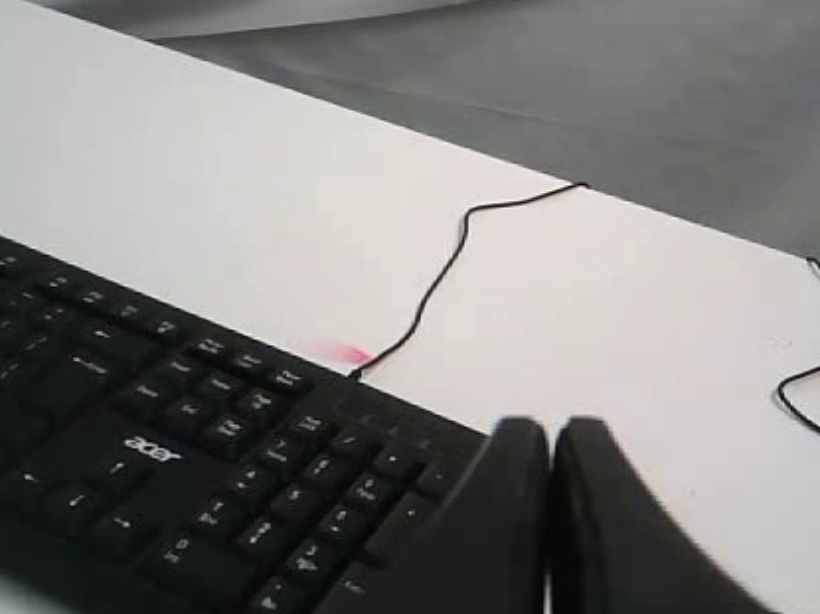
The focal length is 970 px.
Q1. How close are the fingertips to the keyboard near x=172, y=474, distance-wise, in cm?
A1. 27.4 centimeters

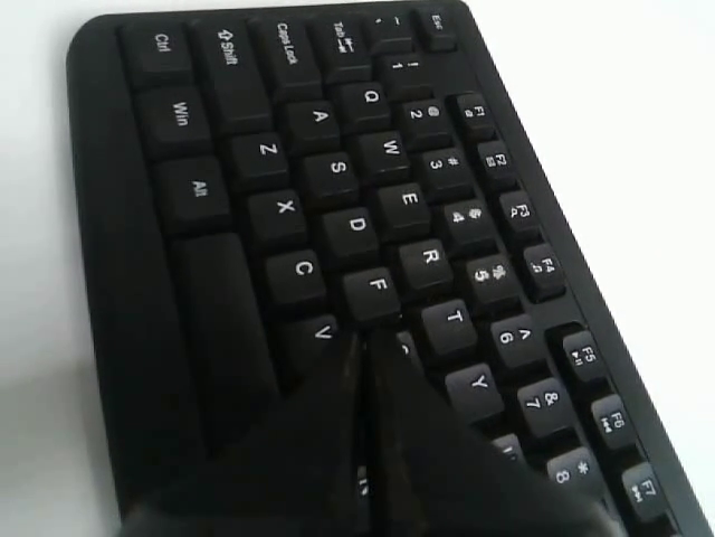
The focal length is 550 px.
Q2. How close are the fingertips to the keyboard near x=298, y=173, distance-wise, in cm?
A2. 7.2 centimeters

